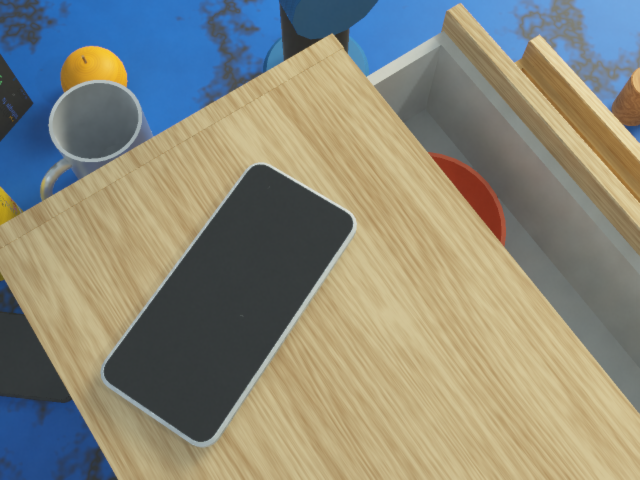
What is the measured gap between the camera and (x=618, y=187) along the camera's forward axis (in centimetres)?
47.1

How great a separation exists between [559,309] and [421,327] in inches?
6.75

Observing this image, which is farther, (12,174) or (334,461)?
(12,174)

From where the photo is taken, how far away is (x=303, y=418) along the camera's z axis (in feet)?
1.345

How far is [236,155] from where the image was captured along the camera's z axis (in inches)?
18.22

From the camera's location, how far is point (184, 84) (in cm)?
77.9

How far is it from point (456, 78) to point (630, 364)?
230 mm

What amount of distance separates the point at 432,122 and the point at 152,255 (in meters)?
0.264

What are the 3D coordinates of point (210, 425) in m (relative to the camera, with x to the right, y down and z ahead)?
(-0.056, 0.094, 0.401)

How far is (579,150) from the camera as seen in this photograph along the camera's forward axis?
48.0cm

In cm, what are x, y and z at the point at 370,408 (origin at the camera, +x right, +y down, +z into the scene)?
(2.6, 8.8, 41.2)

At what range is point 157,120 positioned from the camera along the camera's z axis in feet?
2.509

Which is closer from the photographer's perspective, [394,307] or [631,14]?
[394,307]

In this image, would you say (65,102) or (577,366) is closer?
(577,366)

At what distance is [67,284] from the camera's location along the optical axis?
435 mm

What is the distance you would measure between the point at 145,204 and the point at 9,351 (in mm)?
304

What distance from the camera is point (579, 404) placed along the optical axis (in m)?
0.412
